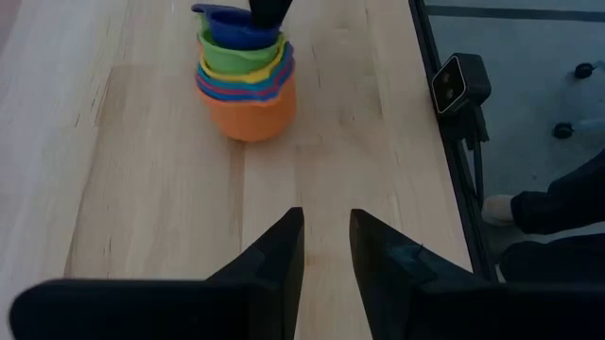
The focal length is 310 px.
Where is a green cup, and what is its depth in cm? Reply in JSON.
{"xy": [230, 61], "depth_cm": 22.0}
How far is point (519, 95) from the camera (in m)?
1.340
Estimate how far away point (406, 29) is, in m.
0.363
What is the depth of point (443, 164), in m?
0.299
